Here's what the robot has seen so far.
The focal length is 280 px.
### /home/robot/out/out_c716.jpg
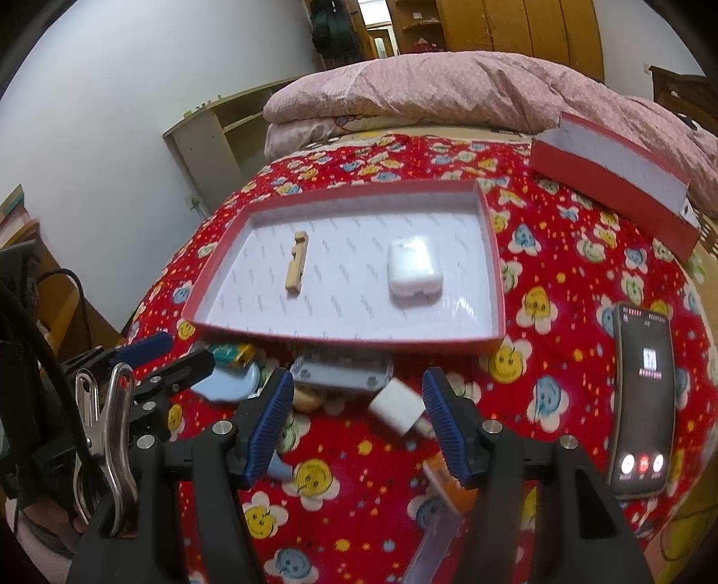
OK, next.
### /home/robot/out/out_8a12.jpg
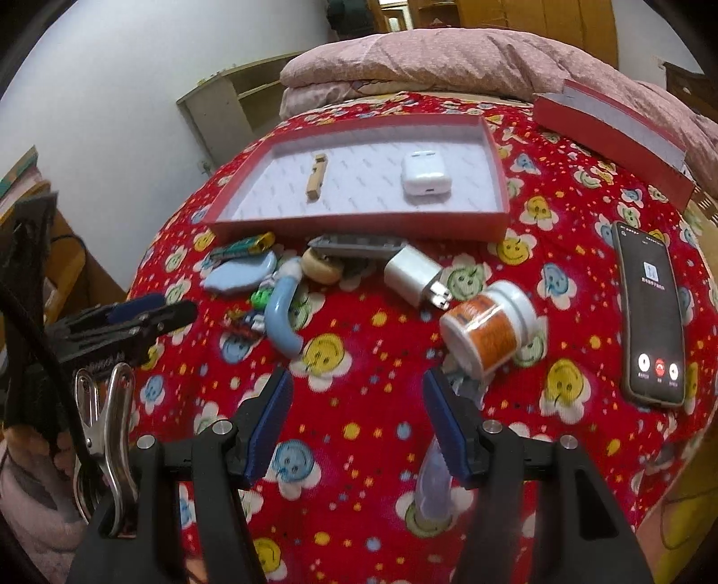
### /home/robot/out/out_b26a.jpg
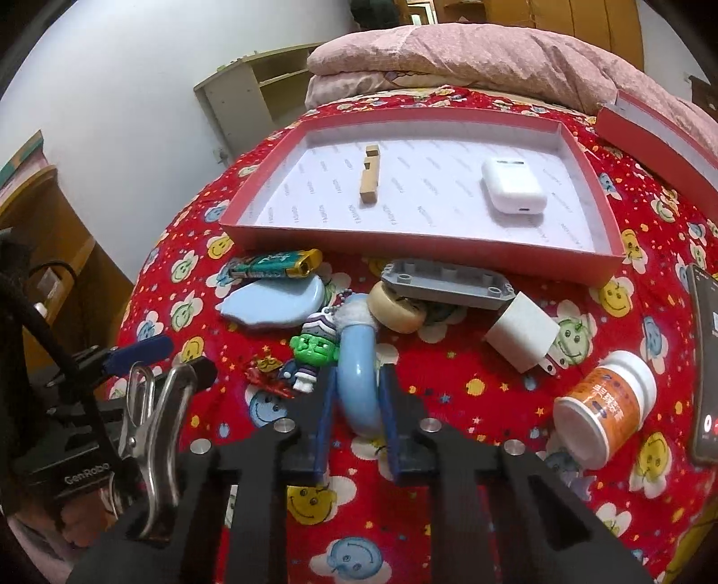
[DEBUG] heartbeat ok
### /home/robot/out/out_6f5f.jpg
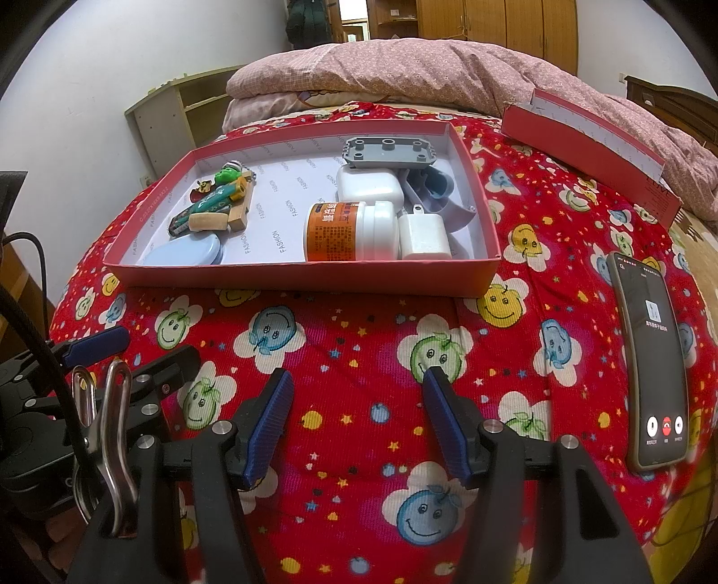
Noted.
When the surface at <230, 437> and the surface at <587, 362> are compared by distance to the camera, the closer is the surface at <230, 437>.
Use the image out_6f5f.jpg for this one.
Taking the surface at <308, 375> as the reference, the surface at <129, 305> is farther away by 3.8 cm.
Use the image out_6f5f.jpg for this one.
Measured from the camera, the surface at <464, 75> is 46.6 cm away.
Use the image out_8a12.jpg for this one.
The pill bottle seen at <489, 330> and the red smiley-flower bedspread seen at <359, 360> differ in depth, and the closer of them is the pill bottle.
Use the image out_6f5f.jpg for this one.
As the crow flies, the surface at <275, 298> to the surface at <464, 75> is 69.6 cm.
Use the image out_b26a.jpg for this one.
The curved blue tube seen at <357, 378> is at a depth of 11.5 cm.
